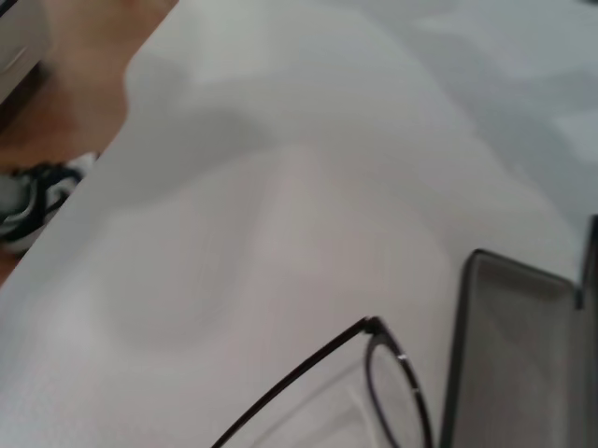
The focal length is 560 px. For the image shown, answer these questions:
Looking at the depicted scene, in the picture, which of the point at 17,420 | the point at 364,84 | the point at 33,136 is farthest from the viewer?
the point at 33,136

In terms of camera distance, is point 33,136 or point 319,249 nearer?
point 319,249

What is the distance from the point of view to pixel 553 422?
0.316 meters

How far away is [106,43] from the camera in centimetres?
153.6

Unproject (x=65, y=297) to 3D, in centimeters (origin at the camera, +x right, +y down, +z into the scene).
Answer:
(-12.3, 3.7, 29.4)

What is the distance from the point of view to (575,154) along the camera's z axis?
1.444 feet

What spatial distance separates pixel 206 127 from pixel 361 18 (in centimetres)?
18.8

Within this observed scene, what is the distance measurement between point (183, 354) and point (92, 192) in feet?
0.368

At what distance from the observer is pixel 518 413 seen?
31.3 centimetres

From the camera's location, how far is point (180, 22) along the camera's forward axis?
426mm

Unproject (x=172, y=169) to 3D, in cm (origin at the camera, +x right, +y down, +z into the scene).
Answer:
(-8.2, -3.5, 35.2)

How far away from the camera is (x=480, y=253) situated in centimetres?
36.4

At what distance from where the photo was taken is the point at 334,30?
18.21 inches

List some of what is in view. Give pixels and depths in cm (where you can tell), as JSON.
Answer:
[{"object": "glasses", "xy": [375, 327]}, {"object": "case", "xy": [513, 363], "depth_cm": 32.8}]

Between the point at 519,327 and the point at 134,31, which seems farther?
the point at 134,31

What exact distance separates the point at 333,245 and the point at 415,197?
75 millimetres

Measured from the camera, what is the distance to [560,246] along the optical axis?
1.267ft

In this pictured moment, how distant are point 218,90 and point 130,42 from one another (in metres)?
1.300
